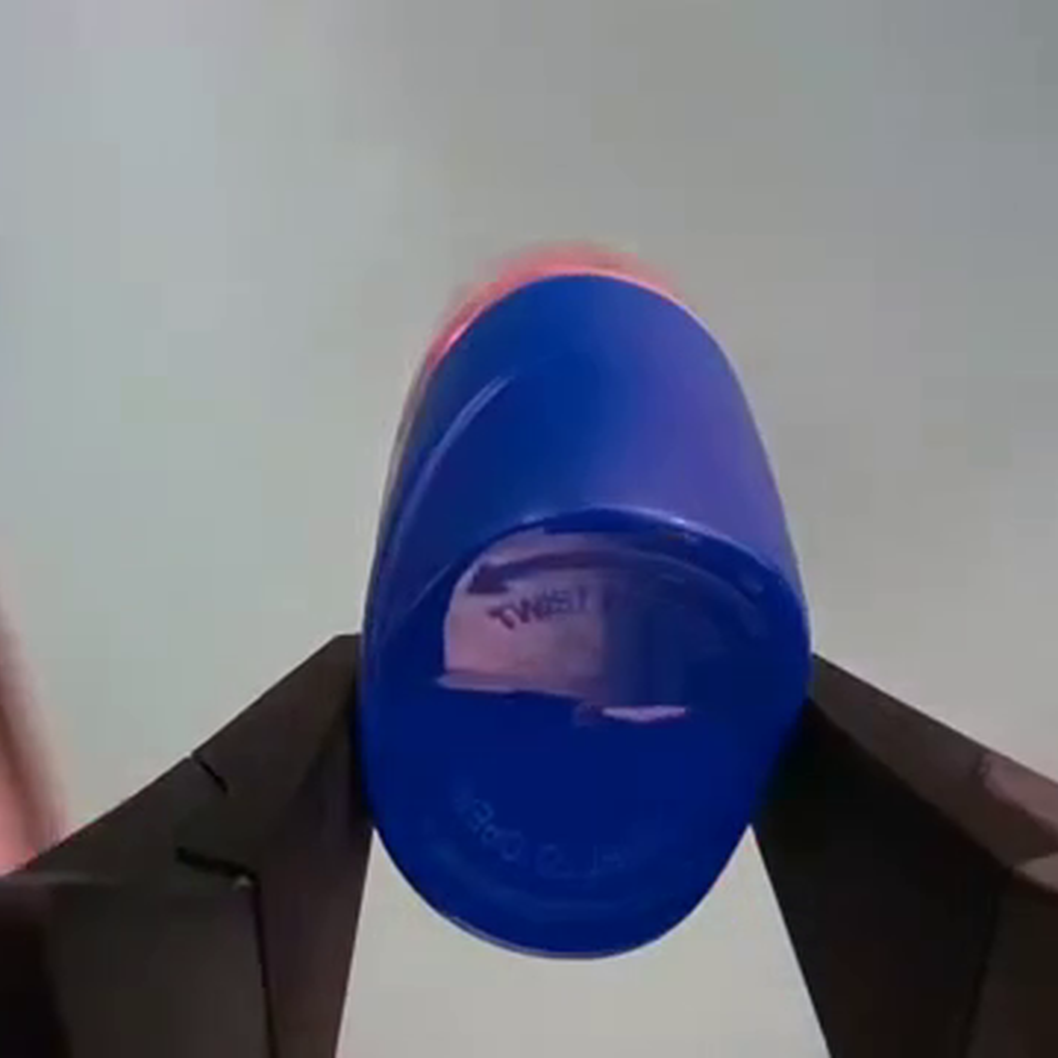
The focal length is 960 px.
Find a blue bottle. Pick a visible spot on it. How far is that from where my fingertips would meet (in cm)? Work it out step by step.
Where the fingertips would meet: at (584, 692), depth ≈ 10.9 cm
Blue bottle: at (586, 645), depth ≈ 8.1 cm
Ahead = object depth − fingertip depth = 8.1 − 10.9 = -2.8 cm
Right of the fingertips ≈ -0.3 cm
Down from the fingertips ≈ -0.9 cm
Total distance = √(ahead² + right² + down²) = √((-2.8)² + (-0.3)² + (-0.9)²) = 3.0 cm
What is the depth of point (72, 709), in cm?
40.4
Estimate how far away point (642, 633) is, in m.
0.081
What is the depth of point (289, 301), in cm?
37.4
